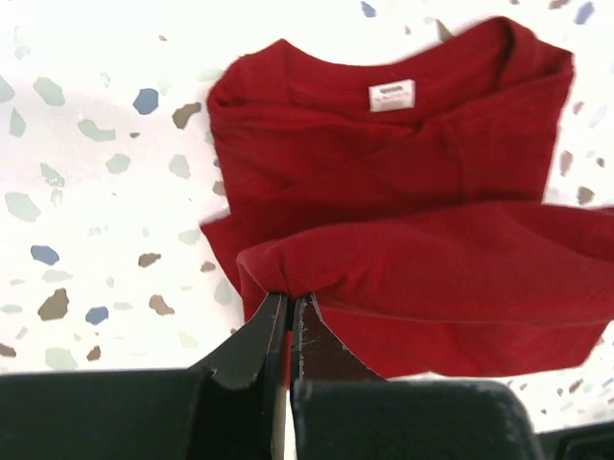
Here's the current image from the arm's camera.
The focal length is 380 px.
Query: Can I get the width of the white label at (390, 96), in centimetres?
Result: About 1.6 centimetres
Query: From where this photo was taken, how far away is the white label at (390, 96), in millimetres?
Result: About 230 millimetres
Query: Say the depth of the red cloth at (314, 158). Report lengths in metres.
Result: About 0.241 metres
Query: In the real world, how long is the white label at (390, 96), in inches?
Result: About 1.1 inches
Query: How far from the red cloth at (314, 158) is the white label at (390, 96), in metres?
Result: About 0.061 metres
